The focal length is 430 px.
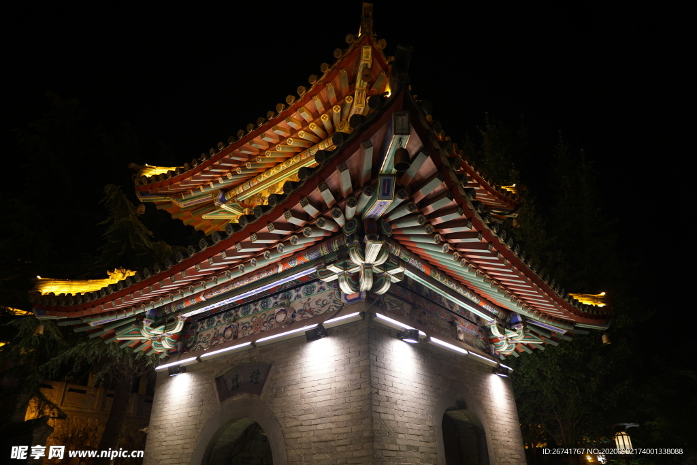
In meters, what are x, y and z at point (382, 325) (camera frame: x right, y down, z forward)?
(0.44, 1.20, 5.49)

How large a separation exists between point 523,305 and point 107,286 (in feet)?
21.5

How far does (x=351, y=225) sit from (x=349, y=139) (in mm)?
1159

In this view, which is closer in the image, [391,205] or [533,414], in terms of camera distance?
[391,205]

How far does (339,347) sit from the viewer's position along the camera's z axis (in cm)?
542

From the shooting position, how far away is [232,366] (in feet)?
21.4

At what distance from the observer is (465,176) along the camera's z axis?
4.34m

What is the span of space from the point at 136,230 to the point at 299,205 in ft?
35.4

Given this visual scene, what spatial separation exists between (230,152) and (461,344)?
16.4 feet

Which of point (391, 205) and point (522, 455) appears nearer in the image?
point (391, 205)

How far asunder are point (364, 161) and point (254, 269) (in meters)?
2.56

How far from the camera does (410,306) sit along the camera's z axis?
616 cm

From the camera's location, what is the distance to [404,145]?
12.0 feet

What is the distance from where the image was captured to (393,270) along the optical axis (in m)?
5.29

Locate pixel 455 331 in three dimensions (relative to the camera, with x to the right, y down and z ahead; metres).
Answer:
(1.76, 1.62, 6.98)

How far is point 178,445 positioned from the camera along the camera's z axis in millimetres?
6637

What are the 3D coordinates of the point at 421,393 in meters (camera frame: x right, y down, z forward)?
(0.98, 2.16, 5.71)

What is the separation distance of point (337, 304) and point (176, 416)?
3.54 m

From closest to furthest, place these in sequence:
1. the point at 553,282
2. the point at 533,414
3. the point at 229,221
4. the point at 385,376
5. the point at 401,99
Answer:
1. the point at 401,99
2. the point at 385,376
3. the point at 553,282
4. the point at 229,221
5. the point at 533,414

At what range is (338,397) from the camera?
514 centimetres

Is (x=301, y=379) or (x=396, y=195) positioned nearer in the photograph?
(x=396, y=195)

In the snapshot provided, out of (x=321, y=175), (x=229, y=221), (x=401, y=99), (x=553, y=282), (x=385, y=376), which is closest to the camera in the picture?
(x=401, y=99)

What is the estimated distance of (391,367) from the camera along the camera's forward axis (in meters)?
5.37
